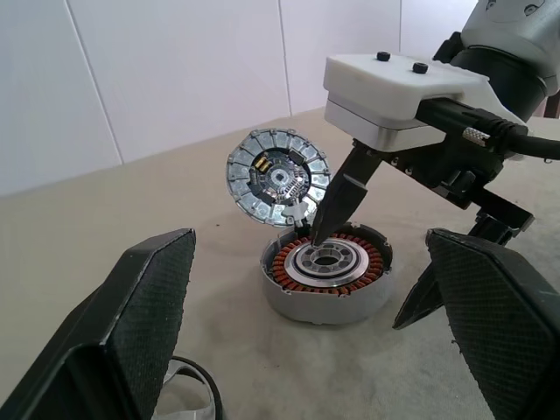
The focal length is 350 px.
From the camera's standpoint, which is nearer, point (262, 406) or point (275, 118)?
point (262, 406)

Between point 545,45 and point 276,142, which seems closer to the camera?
point 545,45

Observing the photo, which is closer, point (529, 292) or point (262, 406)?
point (529, 292)

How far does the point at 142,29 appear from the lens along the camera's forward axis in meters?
0.54

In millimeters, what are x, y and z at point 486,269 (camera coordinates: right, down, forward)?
(45, 12, 74)

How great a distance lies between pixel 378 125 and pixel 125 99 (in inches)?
21.19

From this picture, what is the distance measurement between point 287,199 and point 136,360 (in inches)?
7.58

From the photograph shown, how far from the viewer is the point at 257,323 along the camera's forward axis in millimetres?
225

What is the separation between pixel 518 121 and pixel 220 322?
200 millimetres

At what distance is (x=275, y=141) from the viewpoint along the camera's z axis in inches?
9.23

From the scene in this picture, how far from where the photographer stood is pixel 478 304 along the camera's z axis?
0.08 metres

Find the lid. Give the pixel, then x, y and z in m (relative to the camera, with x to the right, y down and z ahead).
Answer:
(277,177), at (-0.001, -0.025, 0.246)

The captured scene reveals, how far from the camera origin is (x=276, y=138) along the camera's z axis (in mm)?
234

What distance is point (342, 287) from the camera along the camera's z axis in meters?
0.22

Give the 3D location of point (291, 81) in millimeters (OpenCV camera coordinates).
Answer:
(28, -287, 748)

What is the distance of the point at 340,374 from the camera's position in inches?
7.37

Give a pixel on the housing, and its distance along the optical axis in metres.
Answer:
(327, 272), 0.227 metres

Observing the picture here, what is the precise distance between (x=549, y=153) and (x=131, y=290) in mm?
124

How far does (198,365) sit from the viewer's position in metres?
0.19
